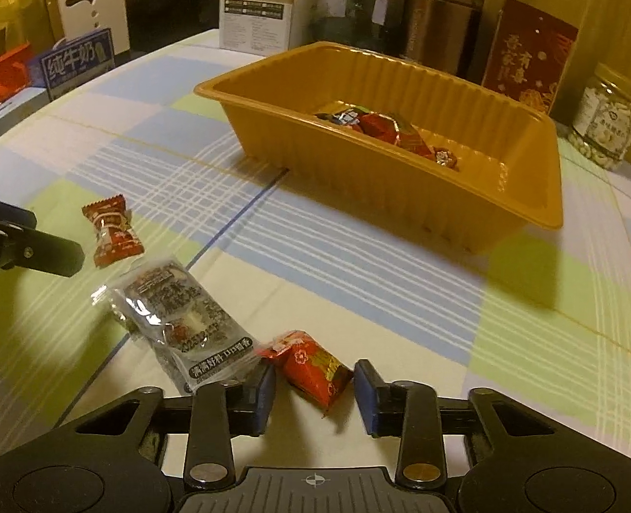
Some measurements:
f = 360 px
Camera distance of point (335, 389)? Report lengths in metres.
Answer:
0.133 metres
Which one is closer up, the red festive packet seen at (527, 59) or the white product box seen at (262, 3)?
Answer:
the red festive packet
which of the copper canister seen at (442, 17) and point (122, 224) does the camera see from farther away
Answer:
the copper canister seen at (442, 17)
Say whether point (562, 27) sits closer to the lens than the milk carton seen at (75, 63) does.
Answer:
yes
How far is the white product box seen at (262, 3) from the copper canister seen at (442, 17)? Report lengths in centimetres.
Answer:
25.2 centimetres
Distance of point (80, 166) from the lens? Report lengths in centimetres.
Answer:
27.7 centimetres
